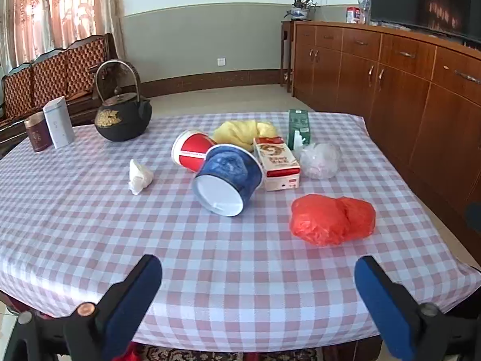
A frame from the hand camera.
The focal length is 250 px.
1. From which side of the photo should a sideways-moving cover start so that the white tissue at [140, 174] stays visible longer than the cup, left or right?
right
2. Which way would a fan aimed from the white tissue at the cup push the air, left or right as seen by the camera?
right
